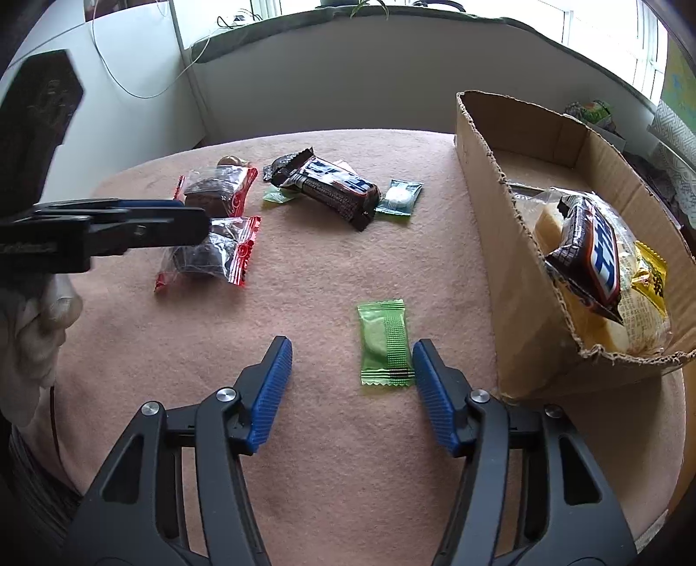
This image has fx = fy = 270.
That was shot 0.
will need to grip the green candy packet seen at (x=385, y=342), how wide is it Approximately 2.3 cm.
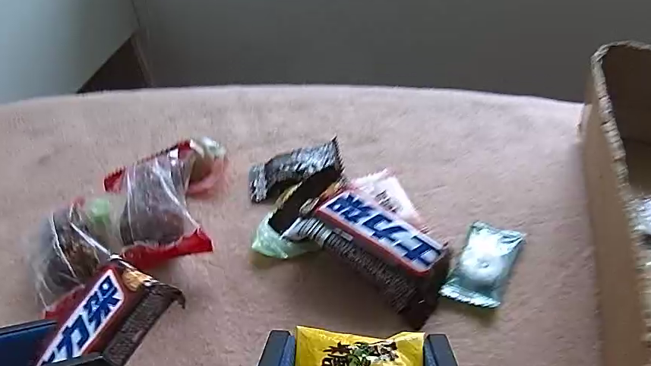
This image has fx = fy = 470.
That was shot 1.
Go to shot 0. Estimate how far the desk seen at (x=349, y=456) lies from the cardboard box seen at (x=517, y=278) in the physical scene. I get 10.1 cm.
